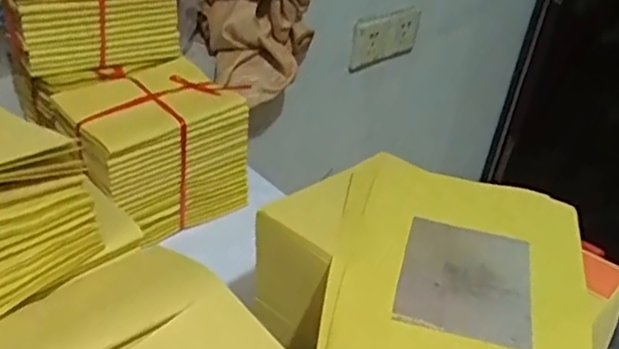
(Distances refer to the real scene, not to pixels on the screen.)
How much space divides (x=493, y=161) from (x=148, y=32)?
123.2 centimetres

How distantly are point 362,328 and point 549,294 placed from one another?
0.126m

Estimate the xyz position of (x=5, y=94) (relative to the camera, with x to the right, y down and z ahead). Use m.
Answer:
(-0.391, -0.102, 0.819)

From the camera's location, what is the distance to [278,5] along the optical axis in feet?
3.002

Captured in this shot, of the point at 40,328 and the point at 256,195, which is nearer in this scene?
the point at 40,328

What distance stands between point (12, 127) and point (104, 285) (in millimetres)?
148

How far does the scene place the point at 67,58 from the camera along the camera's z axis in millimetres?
668

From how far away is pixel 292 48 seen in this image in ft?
3.231

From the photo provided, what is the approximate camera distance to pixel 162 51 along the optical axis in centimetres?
71.9

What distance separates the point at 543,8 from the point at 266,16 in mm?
732

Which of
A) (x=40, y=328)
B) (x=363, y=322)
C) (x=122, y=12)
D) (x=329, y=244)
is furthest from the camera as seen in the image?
(x=122, y=12)

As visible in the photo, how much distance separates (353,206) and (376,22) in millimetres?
683

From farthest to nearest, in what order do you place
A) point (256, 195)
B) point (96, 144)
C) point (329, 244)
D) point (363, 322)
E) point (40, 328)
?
1. point (256, 195)
2. point (96, 144)
3. point (40, 328)
4. point (329, 244)
5. point (363, 322)

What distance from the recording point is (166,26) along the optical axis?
2.317 feet

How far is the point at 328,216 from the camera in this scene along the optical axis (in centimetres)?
46.8

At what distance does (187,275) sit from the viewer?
1.697 feet

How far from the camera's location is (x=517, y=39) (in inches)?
57.39

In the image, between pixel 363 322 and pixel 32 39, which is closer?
pixel 363 322

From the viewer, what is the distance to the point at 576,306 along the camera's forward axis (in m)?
0.416

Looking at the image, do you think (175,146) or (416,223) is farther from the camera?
(175,146)

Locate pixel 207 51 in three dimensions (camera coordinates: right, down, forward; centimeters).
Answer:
(-15.1, -18.1, 94.4)

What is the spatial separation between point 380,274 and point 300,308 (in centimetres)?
9.3

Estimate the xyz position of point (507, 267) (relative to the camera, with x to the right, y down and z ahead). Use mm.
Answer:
(141, 66, 454)
